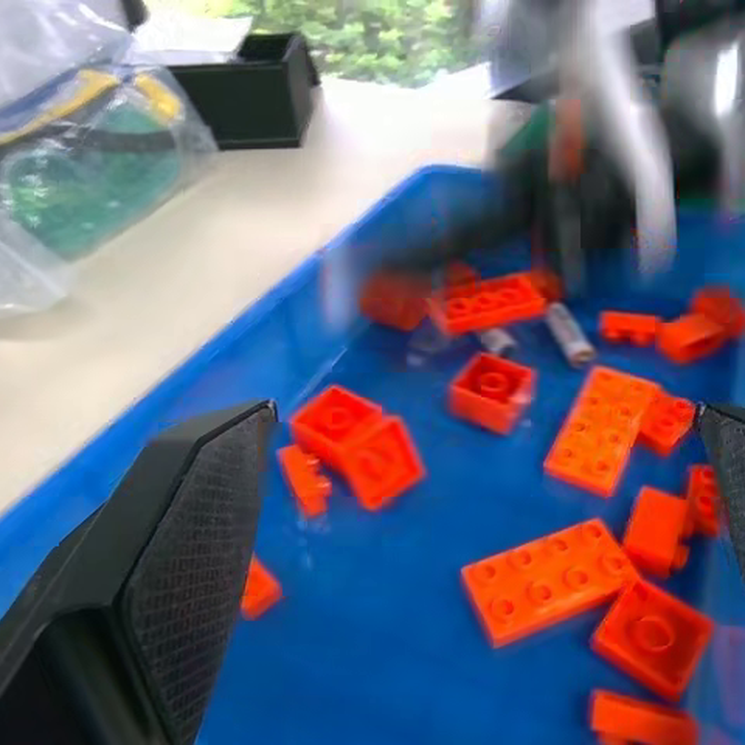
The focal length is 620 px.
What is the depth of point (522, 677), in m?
0.205
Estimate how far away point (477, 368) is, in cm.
29.6
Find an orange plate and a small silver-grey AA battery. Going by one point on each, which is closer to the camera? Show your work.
Orange plate: pixel (561, 575), depth ≈ 22.0 cm
Small silver-grey AA battery: pixel (578, 349), depth ≈ 31.1 cm
Compare the depths: 22.0 < 31.1
Answer: orange plate
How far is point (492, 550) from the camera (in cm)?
24.1
